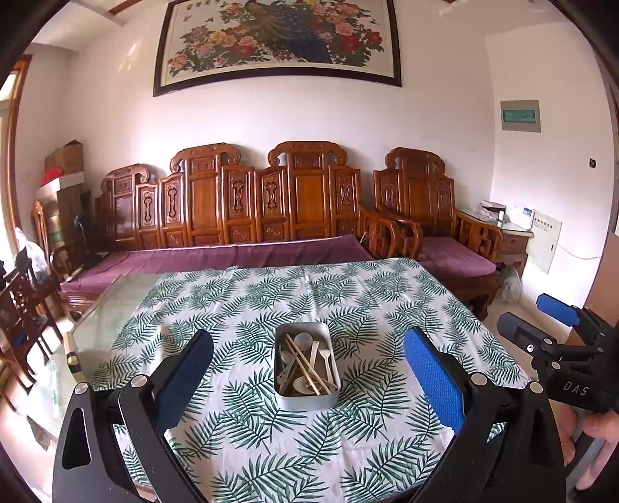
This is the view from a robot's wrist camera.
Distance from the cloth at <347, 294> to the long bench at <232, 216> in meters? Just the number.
1.05
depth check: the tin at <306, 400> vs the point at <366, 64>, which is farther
point at <366, 64>
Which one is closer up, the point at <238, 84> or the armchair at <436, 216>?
point at <238, 84>
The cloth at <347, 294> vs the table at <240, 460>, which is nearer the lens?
table
